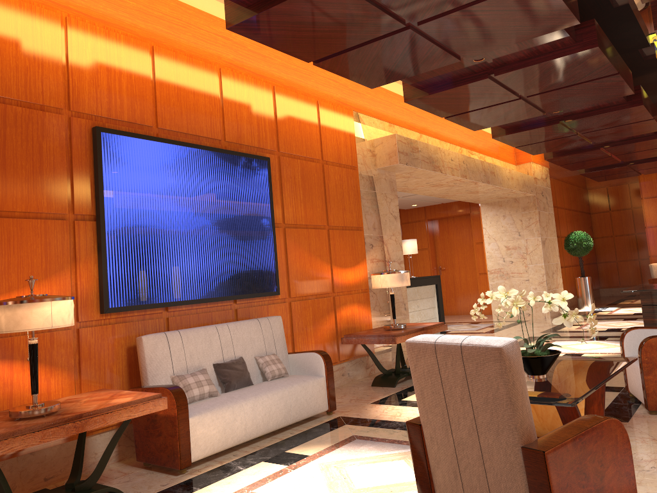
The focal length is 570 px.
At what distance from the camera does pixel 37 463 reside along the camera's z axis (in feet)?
12.7

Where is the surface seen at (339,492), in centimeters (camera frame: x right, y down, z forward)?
(7, 158, 334)

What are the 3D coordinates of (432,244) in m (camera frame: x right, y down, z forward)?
(2.90, 0.59, 15.83)

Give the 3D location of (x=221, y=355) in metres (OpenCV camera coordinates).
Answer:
(-0.91, 1.12, 4.82)

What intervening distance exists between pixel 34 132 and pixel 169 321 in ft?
5.96

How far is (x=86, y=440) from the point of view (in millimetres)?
4161

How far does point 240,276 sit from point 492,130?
5446 millimetres

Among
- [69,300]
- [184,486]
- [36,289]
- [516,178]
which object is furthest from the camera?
[516,178]

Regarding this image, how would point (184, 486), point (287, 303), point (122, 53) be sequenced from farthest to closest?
point (287, 303) > point (122, 53) > point (184, 486)

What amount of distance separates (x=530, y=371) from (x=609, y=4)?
501cm

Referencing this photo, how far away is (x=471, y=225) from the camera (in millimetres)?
14999

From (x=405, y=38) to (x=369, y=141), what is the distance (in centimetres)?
297

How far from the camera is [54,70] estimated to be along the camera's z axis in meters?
4.27

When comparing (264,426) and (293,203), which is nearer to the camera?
(264,426)

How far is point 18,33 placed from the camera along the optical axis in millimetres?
4090

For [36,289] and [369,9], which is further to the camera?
[369,9]

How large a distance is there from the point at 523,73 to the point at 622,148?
5.96 meters

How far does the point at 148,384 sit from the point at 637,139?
9.79m

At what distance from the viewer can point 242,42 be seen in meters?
6.04

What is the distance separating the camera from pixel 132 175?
465 centimetres

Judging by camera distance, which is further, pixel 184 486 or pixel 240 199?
pixel 240 199

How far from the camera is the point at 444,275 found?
15.8 m

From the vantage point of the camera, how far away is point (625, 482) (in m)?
2.27
